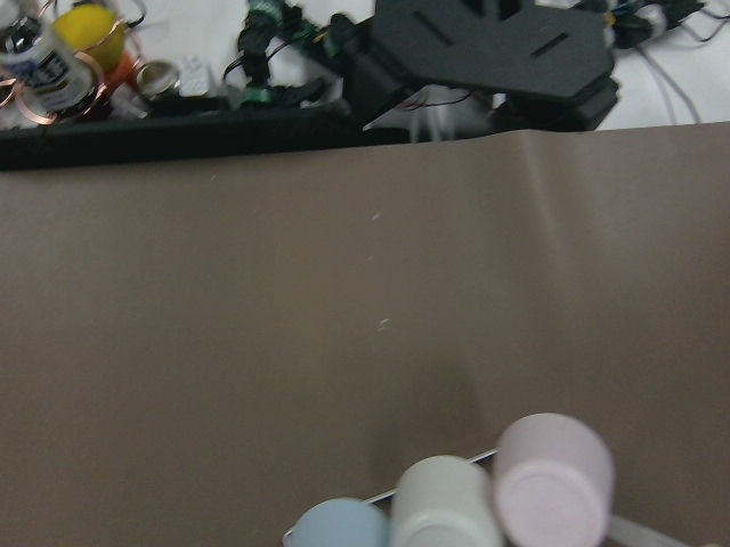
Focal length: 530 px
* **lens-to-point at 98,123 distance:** 501mm
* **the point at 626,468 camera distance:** 457mm
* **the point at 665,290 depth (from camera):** 503mm
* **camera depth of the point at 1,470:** 448mm
